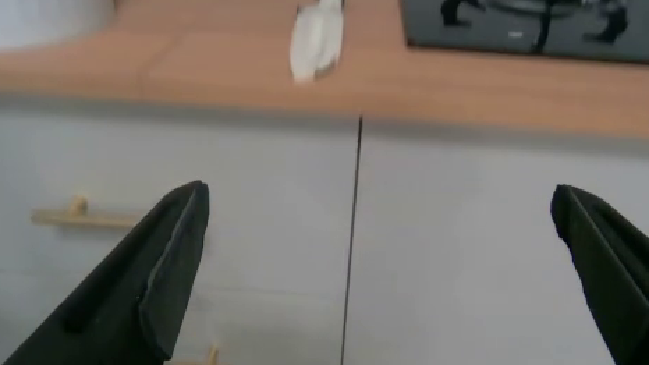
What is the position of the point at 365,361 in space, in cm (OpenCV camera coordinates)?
(5.5, 23.8, 59.0)

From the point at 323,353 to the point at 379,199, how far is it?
28.3cm

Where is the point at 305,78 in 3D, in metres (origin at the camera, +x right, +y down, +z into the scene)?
(-0.013, -0.076, 0.341)

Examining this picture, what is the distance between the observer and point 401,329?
1.744ft

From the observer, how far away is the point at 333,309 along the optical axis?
1.674 feet

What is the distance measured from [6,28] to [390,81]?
290 millimetres

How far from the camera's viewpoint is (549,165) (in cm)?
35.0

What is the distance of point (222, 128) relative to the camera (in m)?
0.356

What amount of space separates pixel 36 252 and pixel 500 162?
45.4 cm

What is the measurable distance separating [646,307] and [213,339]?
55.6 cm

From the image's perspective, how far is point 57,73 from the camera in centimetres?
33.5

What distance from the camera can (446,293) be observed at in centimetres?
47.6

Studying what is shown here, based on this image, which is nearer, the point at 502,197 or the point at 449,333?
the point at 502,197

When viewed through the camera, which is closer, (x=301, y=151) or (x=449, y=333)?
(x=301, y=151)

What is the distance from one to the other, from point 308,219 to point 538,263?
23.0cm

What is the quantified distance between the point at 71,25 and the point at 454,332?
0.495m

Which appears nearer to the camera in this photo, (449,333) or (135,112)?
(135,112)

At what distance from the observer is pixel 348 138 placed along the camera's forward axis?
35.1cm

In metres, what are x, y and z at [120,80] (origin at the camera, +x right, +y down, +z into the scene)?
(-0.144, -0.072, 0.334)

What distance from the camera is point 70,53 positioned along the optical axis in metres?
0.365

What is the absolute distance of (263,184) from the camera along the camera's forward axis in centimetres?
39.0
